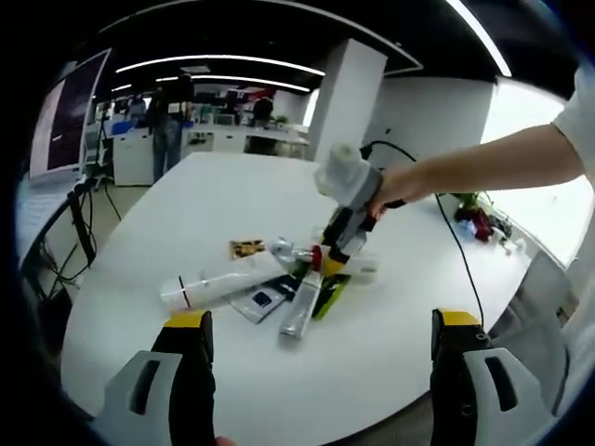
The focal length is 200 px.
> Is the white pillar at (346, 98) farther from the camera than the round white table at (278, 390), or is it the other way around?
The white pillar is the more distant one.
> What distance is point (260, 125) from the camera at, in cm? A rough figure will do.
That's 301 centimeters.
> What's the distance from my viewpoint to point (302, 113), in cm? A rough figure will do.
Around 538 centimeters.
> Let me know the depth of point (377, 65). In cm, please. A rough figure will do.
I'd estimate 203 centimeters.
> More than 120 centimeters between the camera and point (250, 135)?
Yes.
